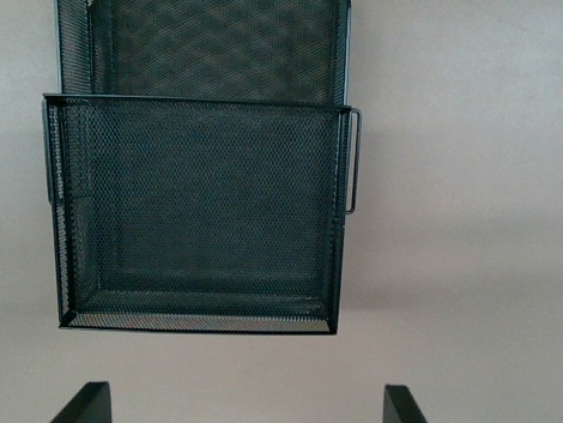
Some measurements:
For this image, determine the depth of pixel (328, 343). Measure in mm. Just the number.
570
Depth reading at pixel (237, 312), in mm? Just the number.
435
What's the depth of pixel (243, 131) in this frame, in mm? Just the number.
522
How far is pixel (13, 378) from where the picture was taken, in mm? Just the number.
566
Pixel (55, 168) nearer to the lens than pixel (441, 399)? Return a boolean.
true
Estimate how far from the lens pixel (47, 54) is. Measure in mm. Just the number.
507
